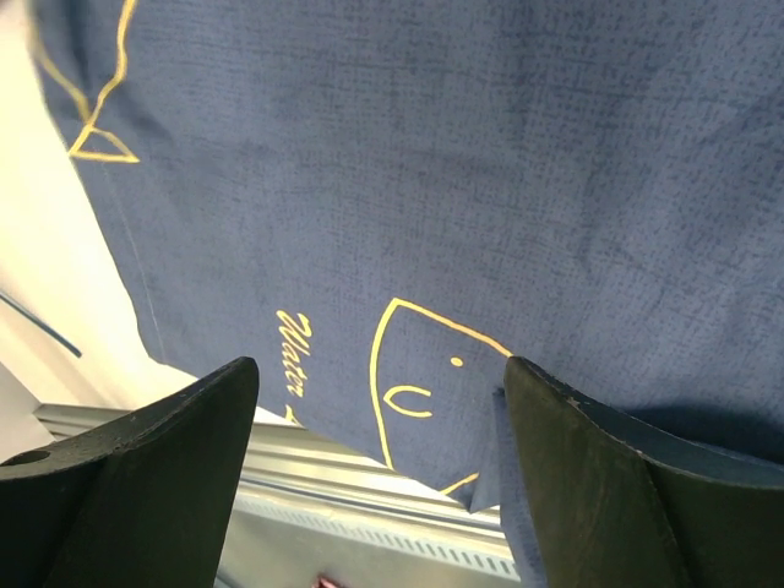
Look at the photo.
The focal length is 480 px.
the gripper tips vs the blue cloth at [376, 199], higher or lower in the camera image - lower
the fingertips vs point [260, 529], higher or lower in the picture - higher
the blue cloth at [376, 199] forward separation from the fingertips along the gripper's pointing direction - 9.5cm
